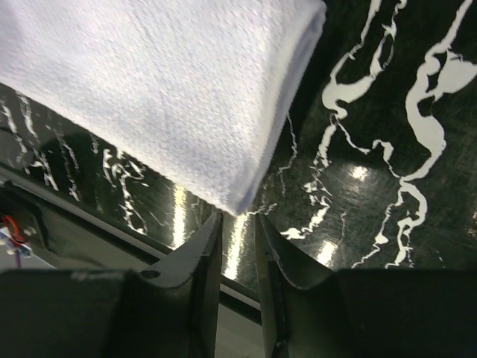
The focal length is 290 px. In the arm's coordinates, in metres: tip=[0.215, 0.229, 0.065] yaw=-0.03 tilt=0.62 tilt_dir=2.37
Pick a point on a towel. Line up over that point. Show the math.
Towel: at (188, 83)
Spot straight below the gripper: (277, 178)
Error right in the image ~ -0.053 m
Error up in the image ~ 0.058 m
Image right, in the arm's axes = (cos(yaw), sin(yaw)) = (cos(-0.03), sin(-0.03)) = (1.000, -0.030)
Image up, in the arm's axes = (-sin(yaw), cos(yaw)) = (0.030, 1.000)
Move = error right * image right + error up * image up = -0.053 * (1.000, -0.030) + 0.058 * (0.030, 1.000) = (-0.051, 0.060) m
Target = tip + move = (0.215, 0.229) + (-0.051, 0.060) = (0.164, 0.289) m
Length of the move = sqrt((-0.051)**2 + 0.060**2) = 0.079 m
Lined up to begin with (within 0.02 m)? 0.079 >= 0.02, so no
